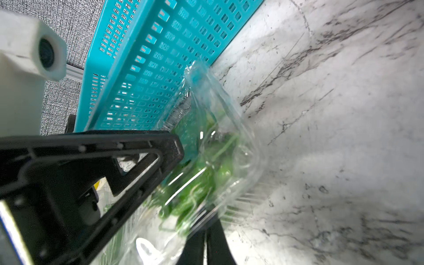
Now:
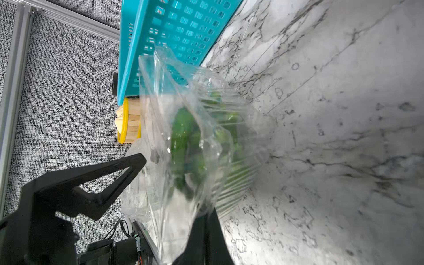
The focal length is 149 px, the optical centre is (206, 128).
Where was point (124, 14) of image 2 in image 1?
[90, 65]
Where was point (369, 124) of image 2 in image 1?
[303, 201]
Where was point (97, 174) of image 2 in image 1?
moved
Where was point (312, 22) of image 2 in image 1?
[255, 108]
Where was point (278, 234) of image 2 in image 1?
out of view
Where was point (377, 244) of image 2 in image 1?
out of view
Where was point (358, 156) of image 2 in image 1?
[301, 230]
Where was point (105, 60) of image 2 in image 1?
[61, 99]
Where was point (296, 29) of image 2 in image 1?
[245, 110]
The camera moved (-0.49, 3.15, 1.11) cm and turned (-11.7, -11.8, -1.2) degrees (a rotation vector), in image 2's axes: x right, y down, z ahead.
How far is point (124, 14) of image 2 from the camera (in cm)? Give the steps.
In image 1: (90, 65)
Lens distortion: small, but non-square pixels can throw off triangulation
Depth by eye: about 32.2 cm
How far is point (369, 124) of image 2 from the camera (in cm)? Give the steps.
In image 1: (303, 201)
Lens distortion: small, but non-square pixels can throw off triangulation
Depth by eye: about 8.6 cm
